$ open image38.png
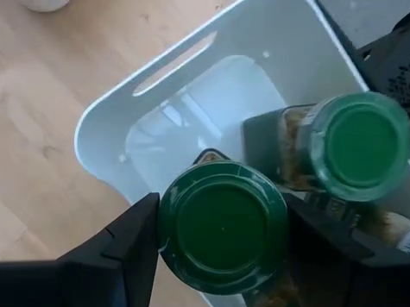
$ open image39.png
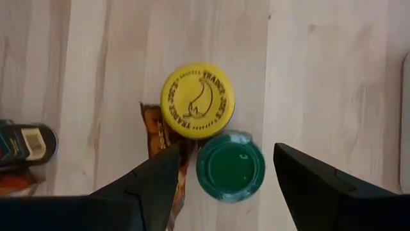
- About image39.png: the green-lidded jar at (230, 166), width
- The real-world width of the green-lidded jar at (230, 166) is close to 4.4 cm.
